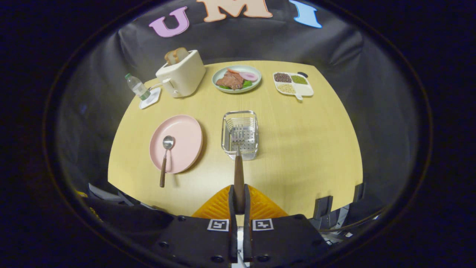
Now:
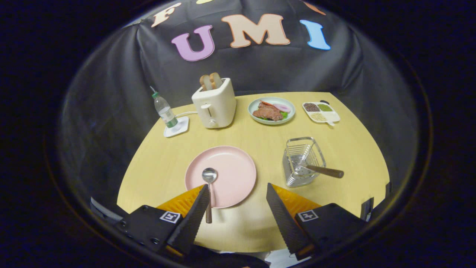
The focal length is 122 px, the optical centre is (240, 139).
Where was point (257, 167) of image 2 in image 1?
[206, 134]
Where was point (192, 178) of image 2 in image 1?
[156, 146]
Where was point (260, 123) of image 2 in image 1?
[221, 91]
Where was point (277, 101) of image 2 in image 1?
[246, 69]
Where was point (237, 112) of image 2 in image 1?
[203, 80]
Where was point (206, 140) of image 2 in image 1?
[172, 108]
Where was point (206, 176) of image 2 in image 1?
[165, 143]
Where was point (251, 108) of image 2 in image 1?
[216, 77]
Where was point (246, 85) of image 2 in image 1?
[221, 53]
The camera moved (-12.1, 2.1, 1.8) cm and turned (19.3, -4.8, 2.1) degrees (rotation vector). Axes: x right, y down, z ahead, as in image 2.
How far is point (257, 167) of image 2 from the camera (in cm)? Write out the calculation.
Same point in image 1: (206, 134)
Lens distortion: too large to triangulate
Depth by eye ≈ 34.8 cm
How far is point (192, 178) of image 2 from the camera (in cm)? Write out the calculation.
Same point in image 1: (156, 146)
Lens distortion: too large to triangulate
Depth by eye ≈ 33.5 cm
